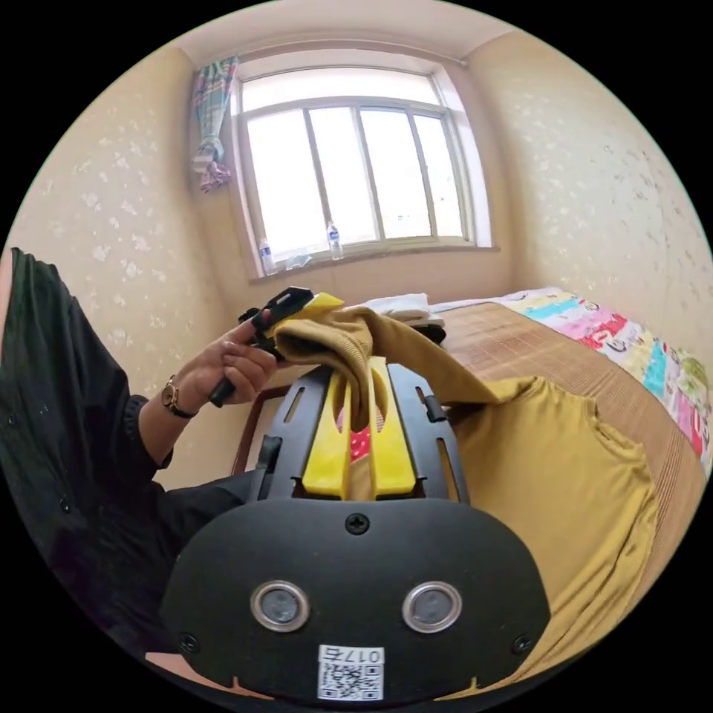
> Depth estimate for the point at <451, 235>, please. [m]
1.661 m
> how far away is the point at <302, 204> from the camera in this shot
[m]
1.338 m
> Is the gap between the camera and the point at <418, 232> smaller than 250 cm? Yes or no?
yes
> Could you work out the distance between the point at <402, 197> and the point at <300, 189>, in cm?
86.2 cm
